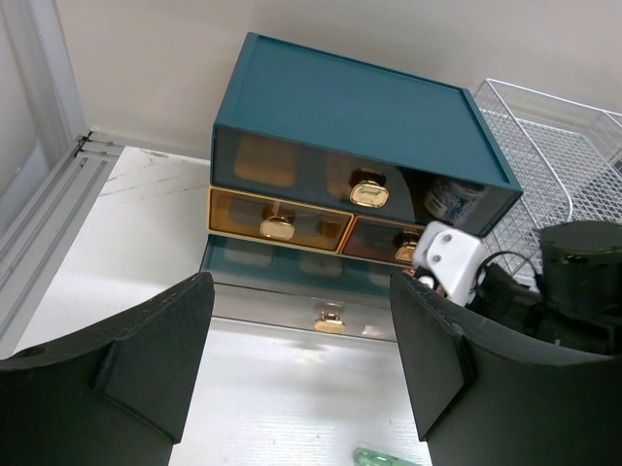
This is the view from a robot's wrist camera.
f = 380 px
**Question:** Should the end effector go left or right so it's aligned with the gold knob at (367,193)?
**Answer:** Right

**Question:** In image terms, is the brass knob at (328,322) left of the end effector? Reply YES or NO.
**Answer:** NO

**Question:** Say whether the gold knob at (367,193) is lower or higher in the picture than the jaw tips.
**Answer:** Higher

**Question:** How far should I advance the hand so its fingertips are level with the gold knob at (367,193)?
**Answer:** 7.9 inches

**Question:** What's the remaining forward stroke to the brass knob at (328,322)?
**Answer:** 4.9 inches

